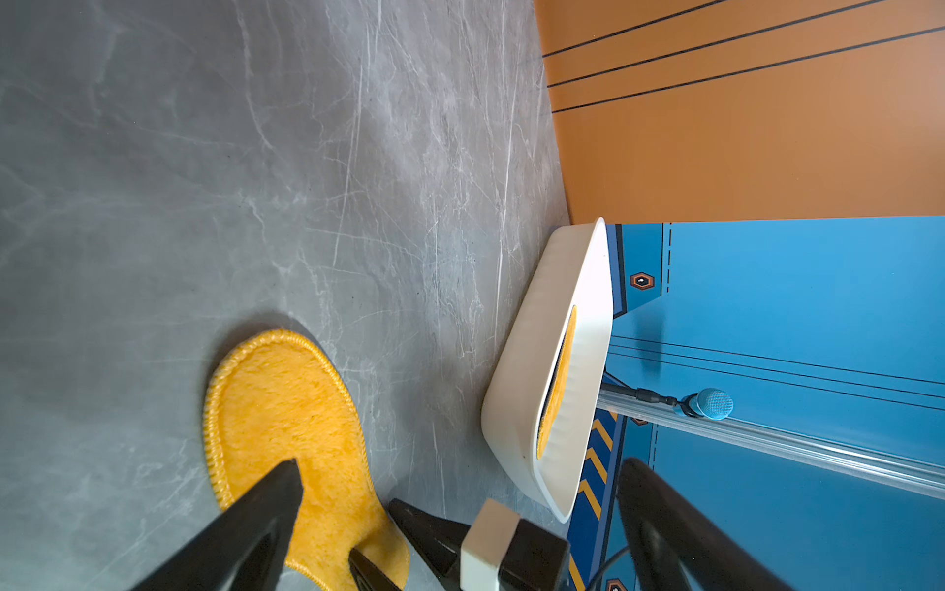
Q: State the lateral offset of the fuzzy orange insole near <280, 411> with respect to the gripper tips. (Unit: millimetres) Digits only. Positive means right.
A: -96
Q: For this image, determine the depth of the fuzzy orange insole near <280, 411>. (Unit: millimetres) Digits only.
A: 175
